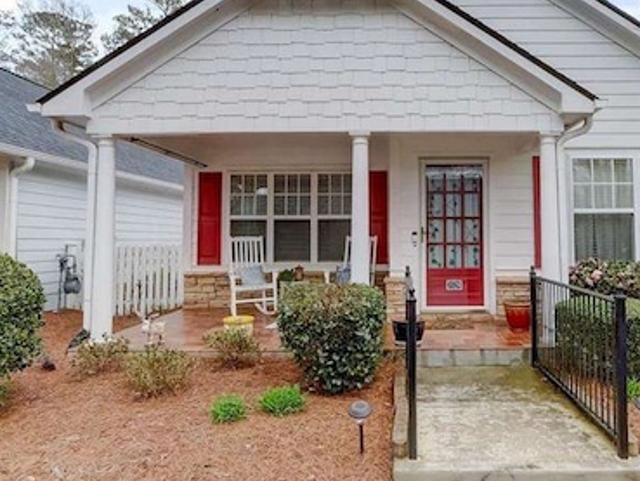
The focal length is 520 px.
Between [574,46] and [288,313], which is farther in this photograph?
[574,46]

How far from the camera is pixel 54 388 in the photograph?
5.67 meters

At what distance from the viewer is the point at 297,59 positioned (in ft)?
20.3

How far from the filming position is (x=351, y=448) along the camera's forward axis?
148 inches

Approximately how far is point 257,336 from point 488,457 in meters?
3.83

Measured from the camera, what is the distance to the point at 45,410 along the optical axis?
506 cm

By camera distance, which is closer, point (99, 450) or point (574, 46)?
point (99, 450)

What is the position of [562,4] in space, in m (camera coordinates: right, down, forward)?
(3.78, -3.69, 7.42)

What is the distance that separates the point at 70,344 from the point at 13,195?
173 inches

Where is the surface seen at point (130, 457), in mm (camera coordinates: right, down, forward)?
(-1263, 1485, 3942)

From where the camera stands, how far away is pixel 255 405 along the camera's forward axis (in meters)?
4.70

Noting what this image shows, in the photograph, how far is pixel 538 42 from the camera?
7534mm

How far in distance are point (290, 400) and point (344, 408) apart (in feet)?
1.50

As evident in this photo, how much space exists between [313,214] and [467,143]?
2.97m

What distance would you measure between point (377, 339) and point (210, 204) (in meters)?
5.07

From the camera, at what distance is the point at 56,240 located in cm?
1146

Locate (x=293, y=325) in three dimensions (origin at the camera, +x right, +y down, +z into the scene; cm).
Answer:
(-20, 76, 484)

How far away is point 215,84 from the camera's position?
6321 mm

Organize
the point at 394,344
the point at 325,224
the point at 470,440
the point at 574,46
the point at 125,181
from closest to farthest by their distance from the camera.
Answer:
the point at 470,440 → the point at 394,344 → the point at 574,46 → the point at 325,224 → the point at 125,181

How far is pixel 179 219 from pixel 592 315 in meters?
14.1

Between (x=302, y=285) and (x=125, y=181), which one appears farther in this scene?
(x=125, y=181)

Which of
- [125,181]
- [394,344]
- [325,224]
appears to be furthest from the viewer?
[125,181]

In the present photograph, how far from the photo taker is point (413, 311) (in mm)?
3425
